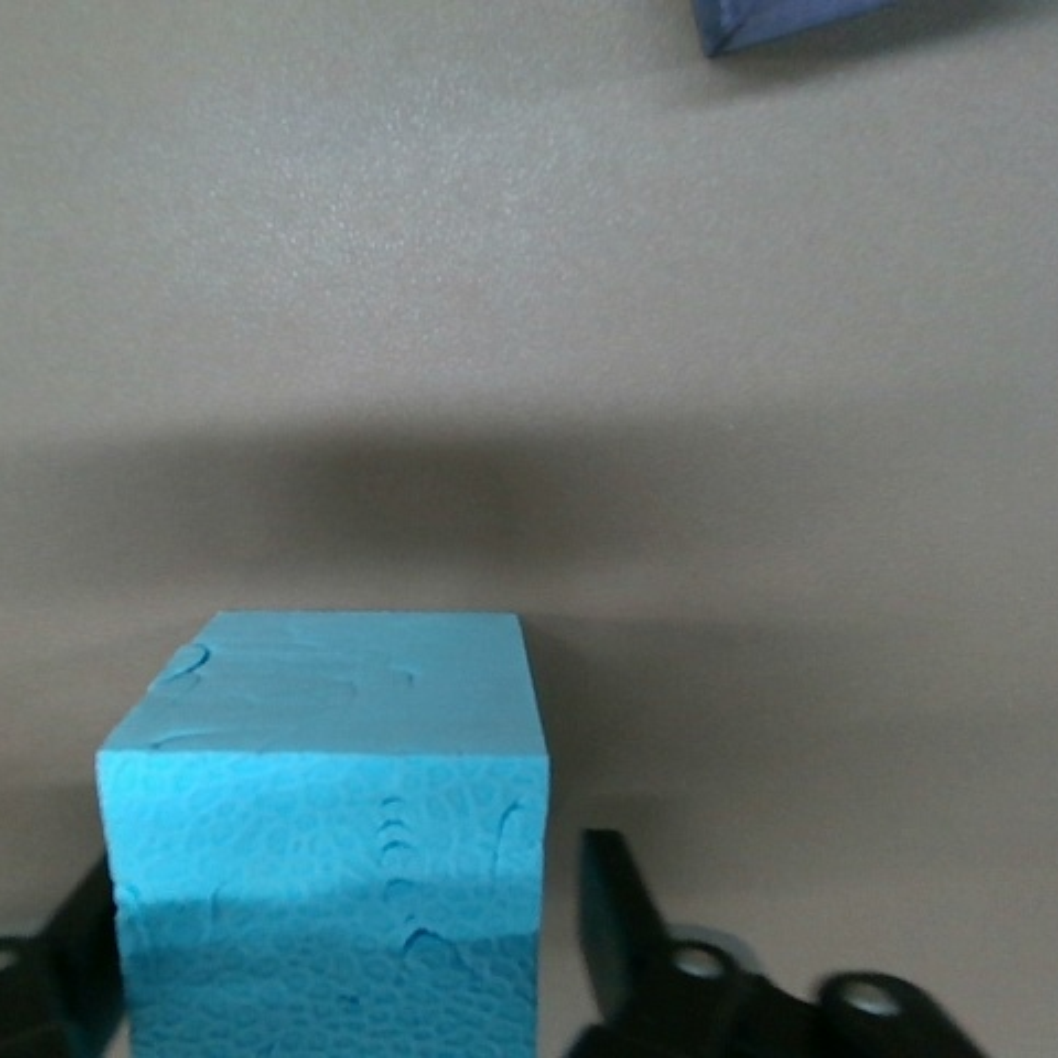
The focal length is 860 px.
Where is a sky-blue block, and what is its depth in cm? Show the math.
Pixel: (325, 783)
Edges: (106, 835), (543, 835)
Size in the image = 543 − 106 = 437 px
True size ≈ 5.7 cm
Distance from the camera = focal length × true size ÷ size in the image = 860 × 5.7 ÷ 437 = 11.2 cm
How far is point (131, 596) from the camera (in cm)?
16.7
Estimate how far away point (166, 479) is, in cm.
16.2
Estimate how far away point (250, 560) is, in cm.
16.5
